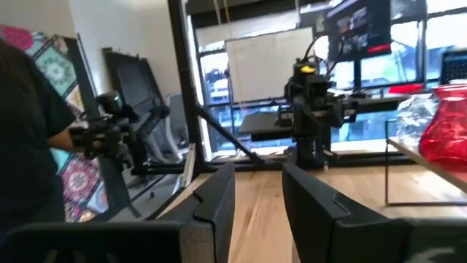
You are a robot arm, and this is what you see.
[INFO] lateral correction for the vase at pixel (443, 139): Right
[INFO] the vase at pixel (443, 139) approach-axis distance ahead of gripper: 17 centimeters
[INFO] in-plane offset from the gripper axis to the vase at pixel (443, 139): 24 centimeters right / 6 centimeters down
